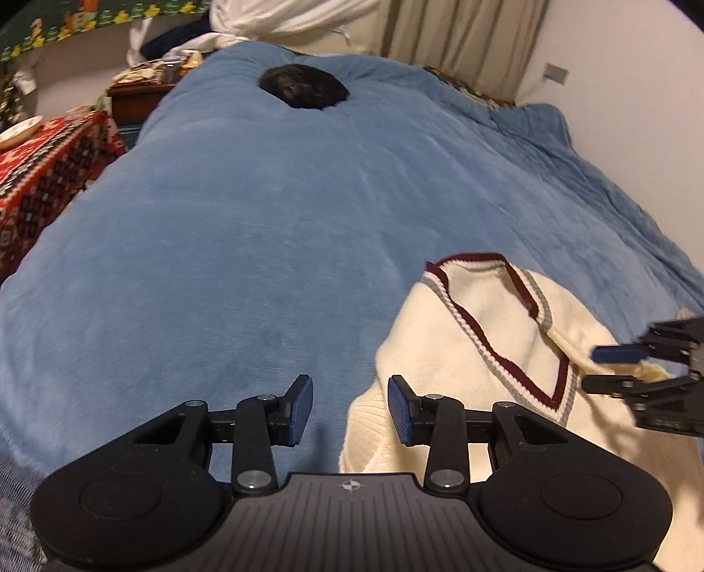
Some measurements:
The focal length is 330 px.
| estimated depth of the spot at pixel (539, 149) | 106.4 cm. |
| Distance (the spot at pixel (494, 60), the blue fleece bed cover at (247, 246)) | 180.1 cm. |
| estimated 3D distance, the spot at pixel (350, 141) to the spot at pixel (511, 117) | 108.1 cm. |
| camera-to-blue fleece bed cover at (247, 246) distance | 27.8 cm. |
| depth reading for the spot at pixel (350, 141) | 54.8 cm. |
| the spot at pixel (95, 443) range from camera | 13.1 cm. |
